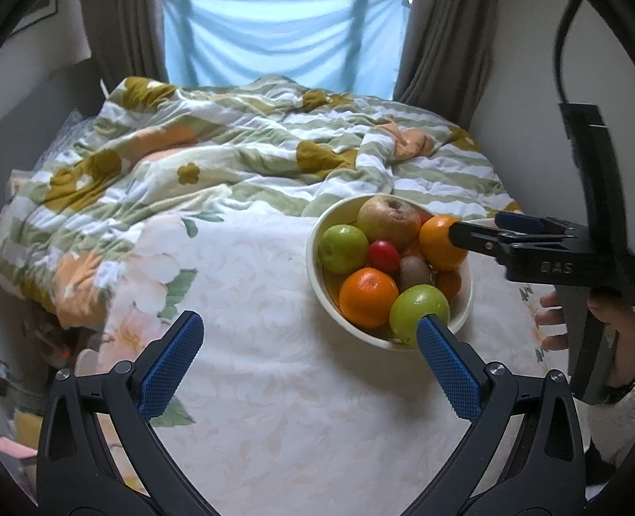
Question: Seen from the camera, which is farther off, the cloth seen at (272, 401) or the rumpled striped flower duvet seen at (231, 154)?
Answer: the rumpled striped flower duvet

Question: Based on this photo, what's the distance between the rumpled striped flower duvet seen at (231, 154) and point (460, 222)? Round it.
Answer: approximately 62 cm

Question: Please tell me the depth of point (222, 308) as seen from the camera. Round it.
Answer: approximately 25 cm

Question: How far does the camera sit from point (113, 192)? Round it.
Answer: approximately 58 cm

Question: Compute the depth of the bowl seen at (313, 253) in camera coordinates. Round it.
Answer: approximately 26 cm

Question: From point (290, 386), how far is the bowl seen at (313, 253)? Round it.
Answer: approximately 13 cm

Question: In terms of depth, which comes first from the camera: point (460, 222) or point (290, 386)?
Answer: point (460, 222)

